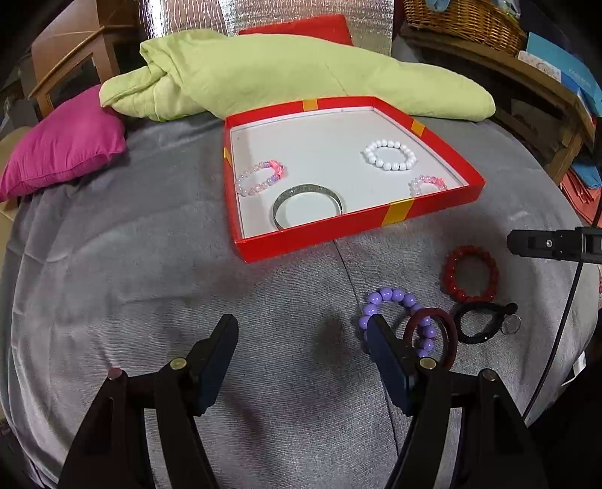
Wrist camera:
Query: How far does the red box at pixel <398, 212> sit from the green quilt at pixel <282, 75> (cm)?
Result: 30.8 cm
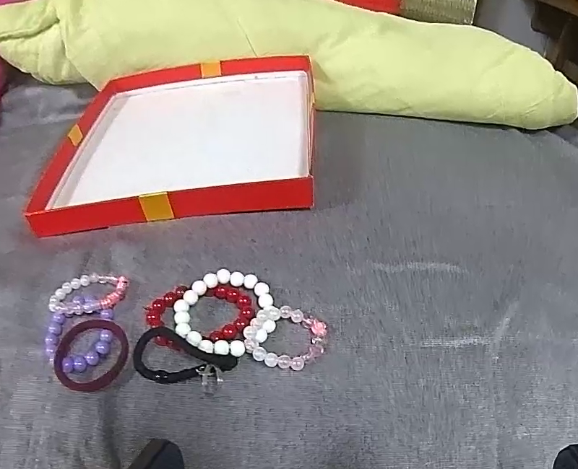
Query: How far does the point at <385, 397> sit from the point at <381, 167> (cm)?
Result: 25.5 cm
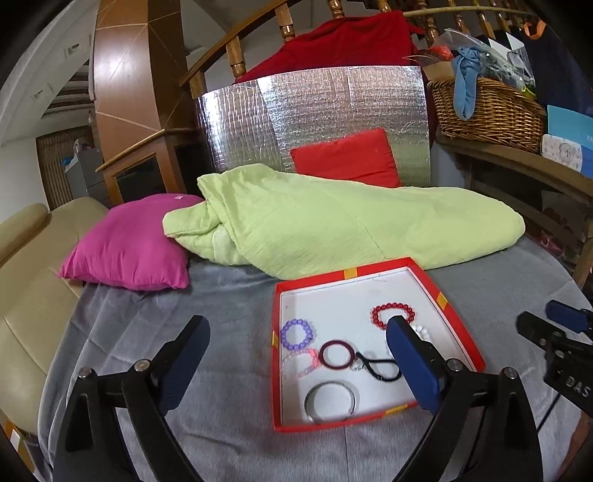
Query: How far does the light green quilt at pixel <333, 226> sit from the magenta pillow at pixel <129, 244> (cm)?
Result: 47.7 cm
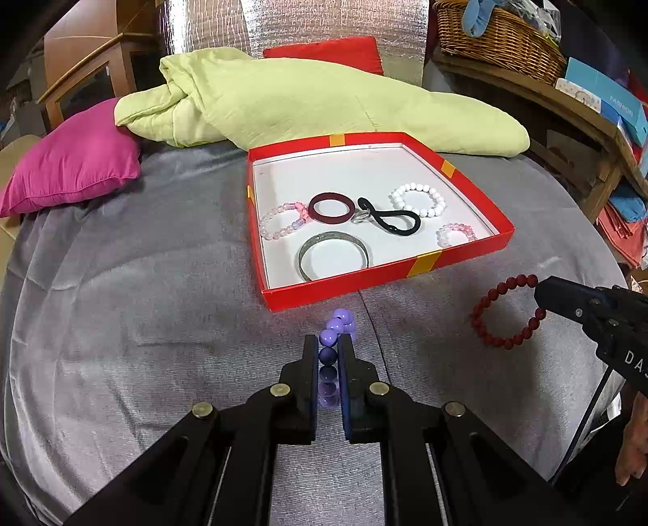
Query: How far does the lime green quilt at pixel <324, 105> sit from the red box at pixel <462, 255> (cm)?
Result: 30.9 cm
